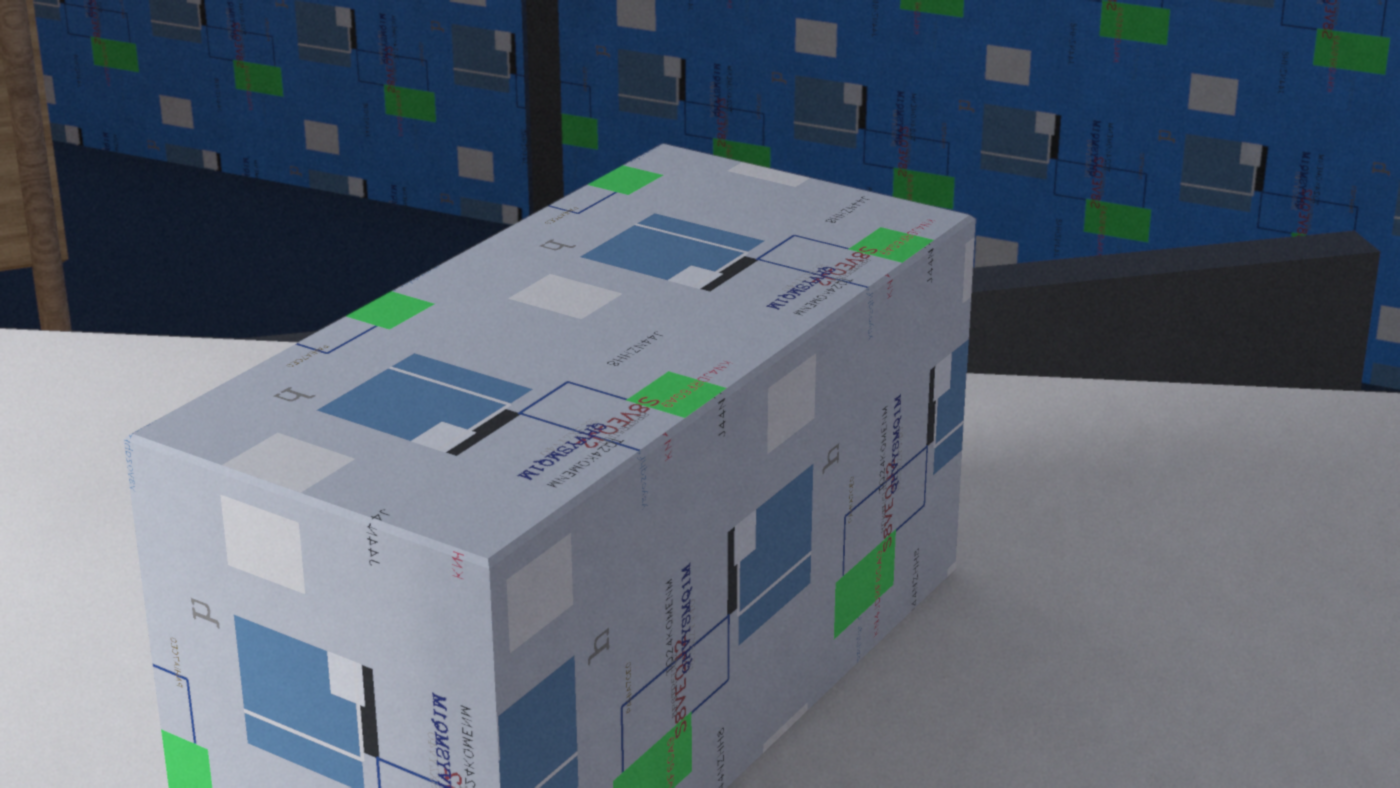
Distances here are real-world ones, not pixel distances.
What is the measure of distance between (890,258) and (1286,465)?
4.87 inches

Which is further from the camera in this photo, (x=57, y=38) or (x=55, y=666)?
(x=57, y=38)

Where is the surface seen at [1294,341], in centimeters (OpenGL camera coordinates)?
(21.7, 1.9, -84.6)

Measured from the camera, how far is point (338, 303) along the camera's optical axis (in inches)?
135.00

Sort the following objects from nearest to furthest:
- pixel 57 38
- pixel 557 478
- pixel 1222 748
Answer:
pixel 557 478 < pixel 1222 748 < pixel 57 38

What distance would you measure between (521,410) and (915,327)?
0.08 m

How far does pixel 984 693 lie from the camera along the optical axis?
0.38 metres

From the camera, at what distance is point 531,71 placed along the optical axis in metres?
3.09

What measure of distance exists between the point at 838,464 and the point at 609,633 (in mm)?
63

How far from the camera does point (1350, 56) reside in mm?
3013

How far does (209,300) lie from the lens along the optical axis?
11.283 feet

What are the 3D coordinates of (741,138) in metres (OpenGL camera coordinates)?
(0.062, 0.380, -3.449)

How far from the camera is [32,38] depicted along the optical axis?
213.3 cm

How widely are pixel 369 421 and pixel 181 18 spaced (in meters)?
3.63

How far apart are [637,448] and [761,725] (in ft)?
0.23

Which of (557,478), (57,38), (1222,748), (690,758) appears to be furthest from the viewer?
(57,38)

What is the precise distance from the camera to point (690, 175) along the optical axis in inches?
15.76

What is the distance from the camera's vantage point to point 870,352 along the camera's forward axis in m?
0.36

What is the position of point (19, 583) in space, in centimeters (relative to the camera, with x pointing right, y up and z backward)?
(-12.1, -3.4, -41.3)

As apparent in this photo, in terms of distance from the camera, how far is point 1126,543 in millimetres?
425

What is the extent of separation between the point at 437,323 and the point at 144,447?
0.170 feet

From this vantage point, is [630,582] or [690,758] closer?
[630,582]

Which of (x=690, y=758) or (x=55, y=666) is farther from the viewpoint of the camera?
(x=55, y=666)
